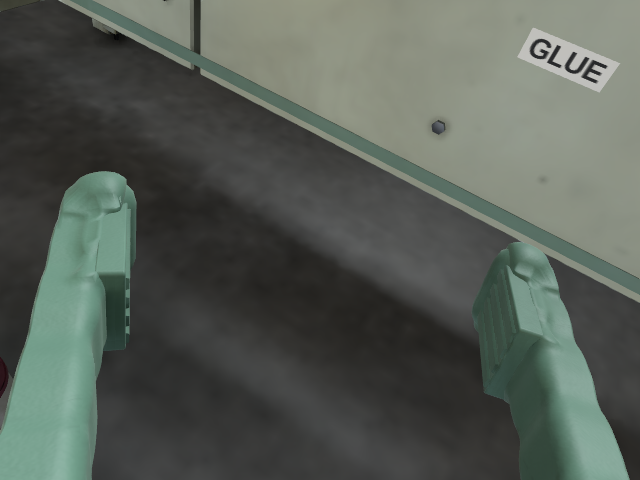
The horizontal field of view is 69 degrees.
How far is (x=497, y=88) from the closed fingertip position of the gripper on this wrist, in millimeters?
342

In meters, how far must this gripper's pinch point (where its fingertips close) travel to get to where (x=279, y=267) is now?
0.833

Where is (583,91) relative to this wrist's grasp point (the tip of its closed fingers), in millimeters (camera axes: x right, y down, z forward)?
(214, -123, 239)

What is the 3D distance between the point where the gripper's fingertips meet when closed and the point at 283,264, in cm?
83.9

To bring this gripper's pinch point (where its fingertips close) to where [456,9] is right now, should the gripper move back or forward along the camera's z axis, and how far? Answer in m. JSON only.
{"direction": "forward", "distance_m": 0.250}

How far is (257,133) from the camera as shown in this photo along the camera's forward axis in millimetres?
1249

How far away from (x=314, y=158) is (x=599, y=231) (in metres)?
0.863

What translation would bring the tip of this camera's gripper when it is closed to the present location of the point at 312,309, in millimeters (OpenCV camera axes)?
(-14, 134, 774)

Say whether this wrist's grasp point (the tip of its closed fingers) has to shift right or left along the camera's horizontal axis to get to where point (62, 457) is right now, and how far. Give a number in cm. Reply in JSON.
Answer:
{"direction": "left", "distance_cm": 3.3}

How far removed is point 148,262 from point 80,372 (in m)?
0.888

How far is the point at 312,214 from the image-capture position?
1.085 metres

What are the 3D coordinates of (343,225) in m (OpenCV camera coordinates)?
(0.055, -0.034, 1.081)

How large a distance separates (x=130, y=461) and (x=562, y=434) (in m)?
0.731

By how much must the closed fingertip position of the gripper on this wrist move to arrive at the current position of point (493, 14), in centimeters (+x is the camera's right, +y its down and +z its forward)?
(14.1, -18.6, 23.9)

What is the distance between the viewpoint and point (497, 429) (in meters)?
0.818

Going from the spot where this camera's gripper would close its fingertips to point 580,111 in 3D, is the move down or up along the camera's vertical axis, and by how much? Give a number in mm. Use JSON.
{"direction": "up", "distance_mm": 110}

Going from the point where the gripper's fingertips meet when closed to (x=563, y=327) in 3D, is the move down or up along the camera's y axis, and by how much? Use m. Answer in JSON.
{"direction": "down", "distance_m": 0.018}

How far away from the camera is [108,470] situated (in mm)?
661

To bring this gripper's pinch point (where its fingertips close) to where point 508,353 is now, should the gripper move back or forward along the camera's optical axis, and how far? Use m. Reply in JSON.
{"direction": "back", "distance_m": 0.028}

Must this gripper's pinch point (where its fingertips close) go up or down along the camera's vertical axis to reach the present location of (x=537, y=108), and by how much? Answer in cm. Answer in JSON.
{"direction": "up", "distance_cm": 11.7}
